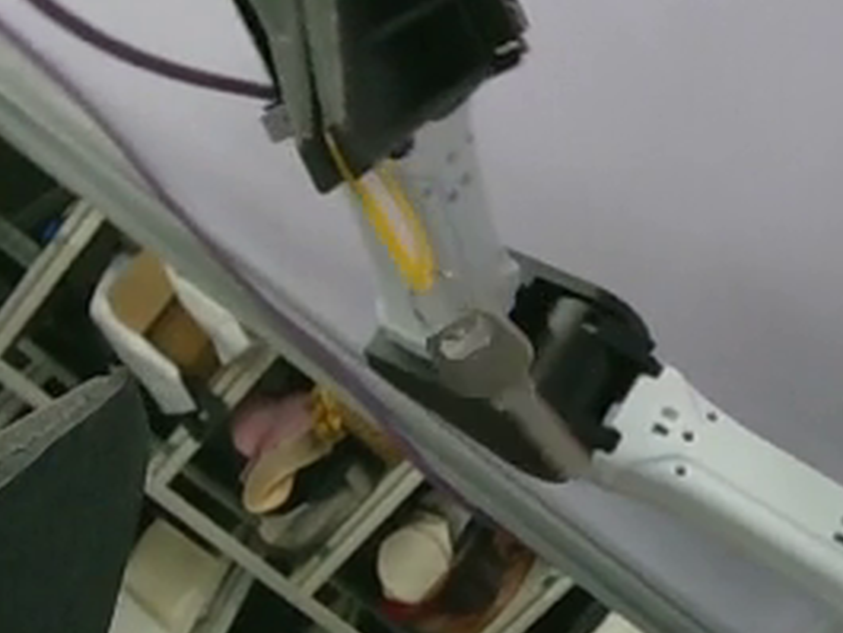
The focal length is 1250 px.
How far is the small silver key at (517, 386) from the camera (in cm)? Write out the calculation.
Physical size ~ 8.3 cm
Endpoints: (447, 328), (574, 434)
Size in the image = sqrt((574 - 447)**2 + (434 - 328)**2) = 165 px
Depth = focal length * physical size / size in the image = 1250 * 8.3 / 165 = 62.9 cm
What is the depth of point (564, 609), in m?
2.757
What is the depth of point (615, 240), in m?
0.889
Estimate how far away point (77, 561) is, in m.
0.126
